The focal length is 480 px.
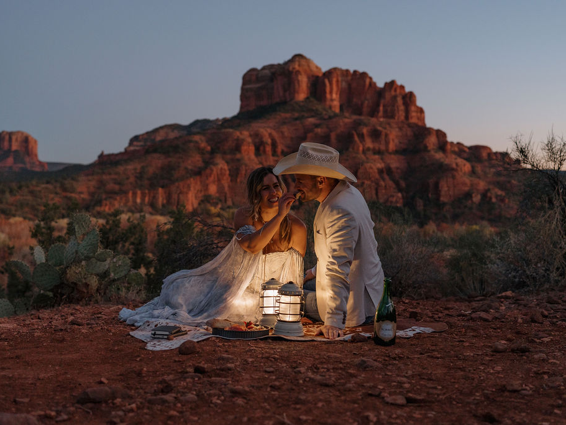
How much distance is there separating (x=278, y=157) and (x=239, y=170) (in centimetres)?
614

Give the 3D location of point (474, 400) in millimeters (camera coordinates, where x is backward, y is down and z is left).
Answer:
(-2594, 1022, -1042)

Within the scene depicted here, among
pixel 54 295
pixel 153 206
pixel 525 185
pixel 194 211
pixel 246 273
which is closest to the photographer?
pixel 246 273

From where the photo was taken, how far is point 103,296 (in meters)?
7.12

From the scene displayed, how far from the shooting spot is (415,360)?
3386 mm

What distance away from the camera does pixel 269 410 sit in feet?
8.09

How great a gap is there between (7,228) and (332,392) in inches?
772

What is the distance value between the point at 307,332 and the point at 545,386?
1.97 meters

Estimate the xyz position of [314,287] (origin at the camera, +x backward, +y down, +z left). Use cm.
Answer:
(-482, 76, -32)

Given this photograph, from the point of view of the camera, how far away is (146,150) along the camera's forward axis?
51.1 meters

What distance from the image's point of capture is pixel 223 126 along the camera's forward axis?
62.1 meters

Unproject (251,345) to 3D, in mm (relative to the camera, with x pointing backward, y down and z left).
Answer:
(-3817, 1056, 253)

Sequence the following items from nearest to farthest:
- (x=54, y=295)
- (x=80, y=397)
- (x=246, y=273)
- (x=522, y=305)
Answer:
(x=80, y=397)
(x=246, y=273)
(x=522, y=305)
(x=54, y=295)

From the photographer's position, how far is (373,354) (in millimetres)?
3507

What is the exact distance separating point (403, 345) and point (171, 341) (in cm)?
187

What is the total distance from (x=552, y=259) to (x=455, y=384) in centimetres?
519

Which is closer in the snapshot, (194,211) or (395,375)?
(395,375)

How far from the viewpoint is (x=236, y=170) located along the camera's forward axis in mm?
50394

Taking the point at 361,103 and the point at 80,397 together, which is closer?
the point at 80,397

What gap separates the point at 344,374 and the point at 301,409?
25.5 inches

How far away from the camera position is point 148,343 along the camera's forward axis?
3886 mm

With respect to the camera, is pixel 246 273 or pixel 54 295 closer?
pixel 246 273

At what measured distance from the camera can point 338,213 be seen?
3.93 m
